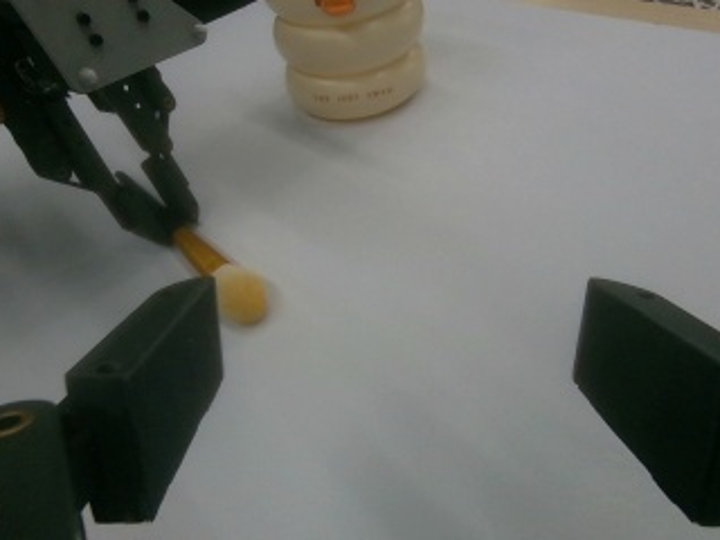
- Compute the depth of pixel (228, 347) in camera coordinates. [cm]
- 22.3 cm, roughly.
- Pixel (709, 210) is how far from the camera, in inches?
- Maybe 9.5 in.
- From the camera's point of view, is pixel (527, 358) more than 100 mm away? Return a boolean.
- True
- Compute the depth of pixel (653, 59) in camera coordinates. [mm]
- Roughly 346 mm.
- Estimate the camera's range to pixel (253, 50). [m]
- I'd estimate 0.456 m.
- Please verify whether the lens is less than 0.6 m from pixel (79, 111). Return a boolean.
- True
